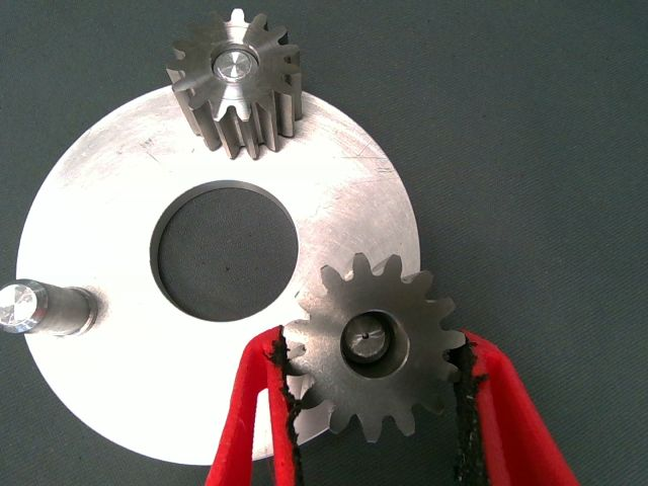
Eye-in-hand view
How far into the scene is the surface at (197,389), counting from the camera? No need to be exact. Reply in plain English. Around 0.12 m.
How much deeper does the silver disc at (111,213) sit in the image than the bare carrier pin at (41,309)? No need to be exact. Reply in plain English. 0.03 m more distance.
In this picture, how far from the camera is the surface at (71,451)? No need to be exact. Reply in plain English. That's 0.12 m.
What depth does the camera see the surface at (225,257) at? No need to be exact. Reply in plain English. 0.14 m, roughly.
